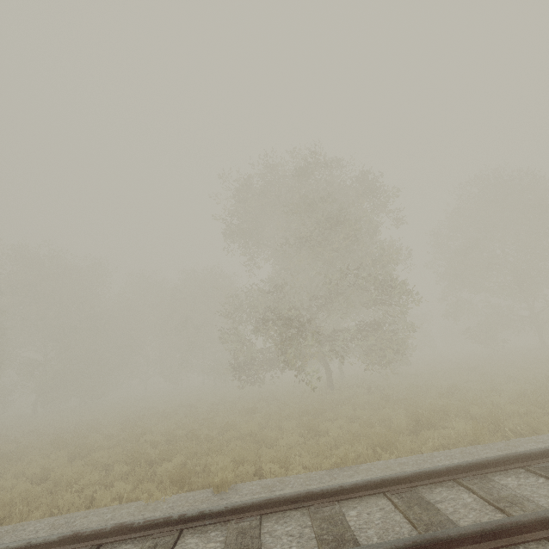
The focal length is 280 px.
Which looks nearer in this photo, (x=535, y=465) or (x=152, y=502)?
(x=535, y=465)

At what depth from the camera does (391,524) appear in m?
3.71

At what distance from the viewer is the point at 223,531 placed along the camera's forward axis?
408 cm

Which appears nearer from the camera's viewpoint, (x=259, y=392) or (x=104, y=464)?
(x=104, y=464)

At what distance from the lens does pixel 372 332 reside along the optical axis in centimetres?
1618

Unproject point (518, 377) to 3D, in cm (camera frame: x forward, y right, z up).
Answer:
(1315, 1163, -490)

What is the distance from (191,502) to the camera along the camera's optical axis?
545 centimetres

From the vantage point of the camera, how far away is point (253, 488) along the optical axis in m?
5.67

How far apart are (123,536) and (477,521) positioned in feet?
16.4

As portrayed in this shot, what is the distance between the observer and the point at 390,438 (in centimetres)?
707

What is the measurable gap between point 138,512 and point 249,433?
5.64 m

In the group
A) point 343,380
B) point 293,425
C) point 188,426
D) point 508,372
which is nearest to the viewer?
point 293,425

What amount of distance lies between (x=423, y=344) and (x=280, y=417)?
34797 mm

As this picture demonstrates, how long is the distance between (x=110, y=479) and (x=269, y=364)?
1335 centimetres

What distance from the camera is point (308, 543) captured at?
356cm

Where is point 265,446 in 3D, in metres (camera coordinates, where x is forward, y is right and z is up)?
(9.24, -0.31, -5.75)

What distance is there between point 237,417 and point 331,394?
604cm

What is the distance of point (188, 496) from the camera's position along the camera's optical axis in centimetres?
571

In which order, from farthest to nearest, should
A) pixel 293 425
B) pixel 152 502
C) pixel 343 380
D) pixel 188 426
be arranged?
pixel 343 380 → pixel 188 426 → pixel 293 425 → pixel 152 502

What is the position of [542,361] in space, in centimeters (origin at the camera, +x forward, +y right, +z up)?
(1767, 1717, -559)
